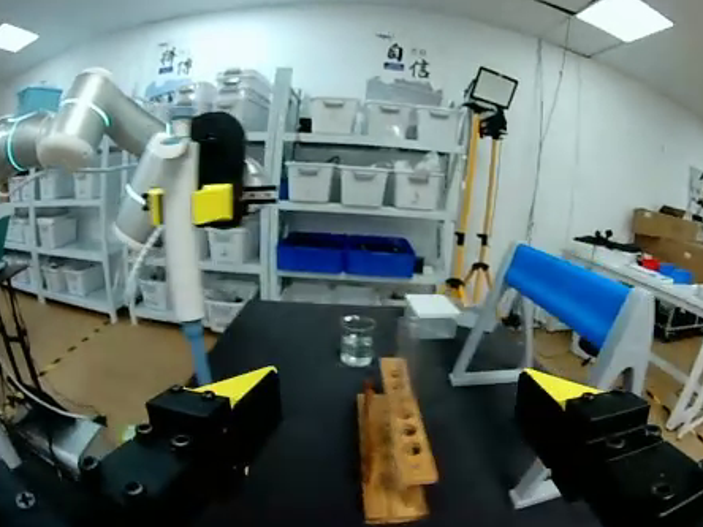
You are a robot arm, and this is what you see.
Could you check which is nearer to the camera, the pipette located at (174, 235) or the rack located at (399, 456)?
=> the pipette
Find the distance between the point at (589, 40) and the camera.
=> around 1.84 meters
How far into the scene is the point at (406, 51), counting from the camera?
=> around 2.23 meters
